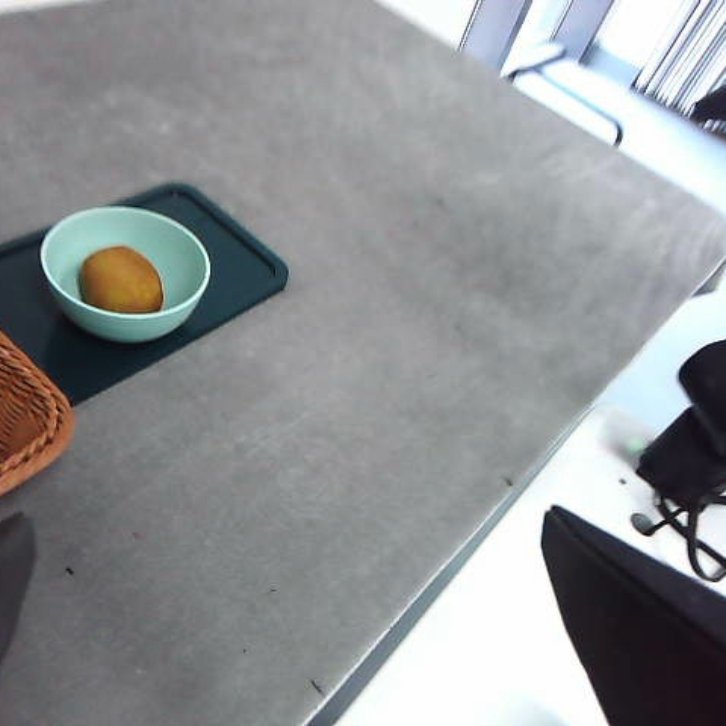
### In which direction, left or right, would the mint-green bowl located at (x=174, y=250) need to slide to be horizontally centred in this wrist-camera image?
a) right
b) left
a

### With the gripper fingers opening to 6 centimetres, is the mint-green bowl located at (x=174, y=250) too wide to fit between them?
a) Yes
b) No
a

